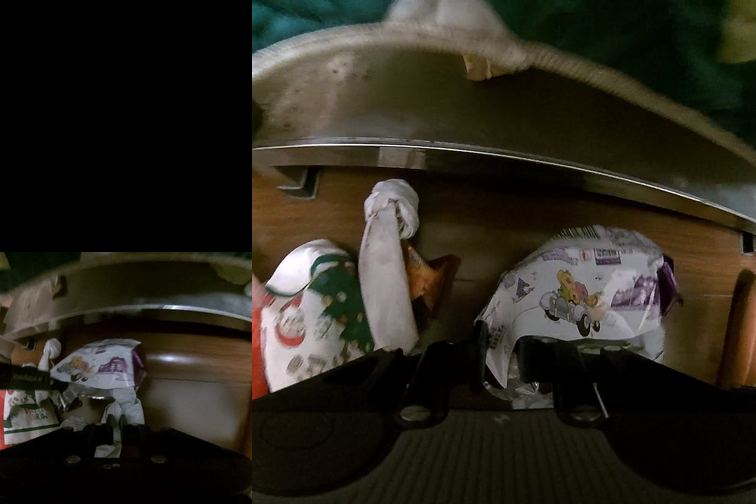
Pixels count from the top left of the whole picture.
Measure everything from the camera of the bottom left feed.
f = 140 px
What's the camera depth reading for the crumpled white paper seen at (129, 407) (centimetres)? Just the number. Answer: 14.5
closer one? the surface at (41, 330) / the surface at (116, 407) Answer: surface at (116, 407)
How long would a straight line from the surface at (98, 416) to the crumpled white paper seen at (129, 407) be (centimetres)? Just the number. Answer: 14.2
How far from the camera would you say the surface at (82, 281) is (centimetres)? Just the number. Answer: 18.8
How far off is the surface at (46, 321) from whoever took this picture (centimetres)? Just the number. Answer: 19.7
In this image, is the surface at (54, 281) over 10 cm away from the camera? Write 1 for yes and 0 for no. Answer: 1
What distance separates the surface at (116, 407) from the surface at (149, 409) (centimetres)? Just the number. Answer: 11.6
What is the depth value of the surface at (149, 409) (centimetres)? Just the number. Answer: 24.6
